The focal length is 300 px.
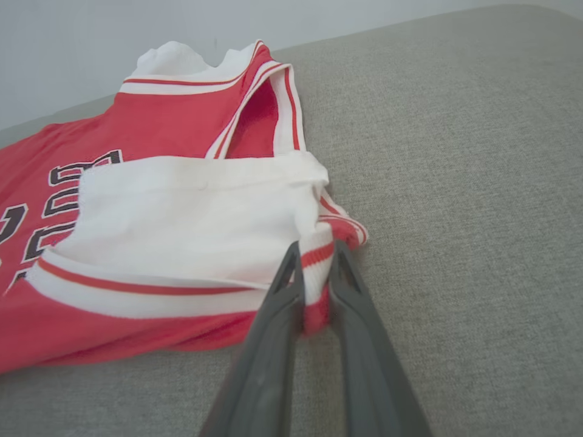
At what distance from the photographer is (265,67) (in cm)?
22.0

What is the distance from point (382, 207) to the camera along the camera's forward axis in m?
0.150

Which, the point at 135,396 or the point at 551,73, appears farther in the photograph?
the point at 551,73

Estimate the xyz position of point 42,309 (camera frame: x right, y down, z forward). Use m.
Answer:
(-0.102, 0.038, 0.130)

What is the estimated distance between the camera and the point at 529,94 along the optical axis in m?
0.183

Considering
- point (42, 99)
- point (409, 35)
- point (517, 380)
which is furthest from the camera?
point (42, 99)

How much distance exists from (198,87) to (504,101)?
242 millimetres

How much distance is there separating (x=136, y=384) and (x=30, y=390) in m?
0.056

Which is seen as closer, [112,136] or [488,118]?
[488,118]

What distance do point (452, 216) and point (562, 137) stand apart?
8.8 centimetres

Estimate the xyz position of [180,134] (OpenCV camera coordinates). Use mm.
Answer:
(-82, -63, 243)

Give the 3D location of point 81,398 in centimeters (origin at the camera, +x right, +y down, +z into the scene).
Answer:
(-8.9, 7.7, 13.0)

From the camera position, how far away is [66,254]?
14.7 centimetres

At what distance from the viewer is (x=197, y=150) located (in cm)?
22.2

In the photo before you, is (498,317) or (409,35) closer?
(498,317)

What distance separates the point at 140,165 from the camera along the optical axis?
0.174 metres

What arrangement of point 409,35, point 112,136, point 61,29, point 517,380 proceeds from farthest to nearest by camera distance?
point 61,29 > point 409,35 > point 112,136 > point 517,380

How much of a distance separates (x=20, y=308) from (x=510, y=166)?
0.237 m

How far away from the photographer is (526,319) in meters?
0.099

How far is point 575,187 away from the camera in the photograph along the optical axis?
128 millimetres

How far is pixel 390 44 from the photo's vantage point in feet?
0.971

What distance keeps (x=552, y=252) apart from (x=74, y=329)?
200 mm

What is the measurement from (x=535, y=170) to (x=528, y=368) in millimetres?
103
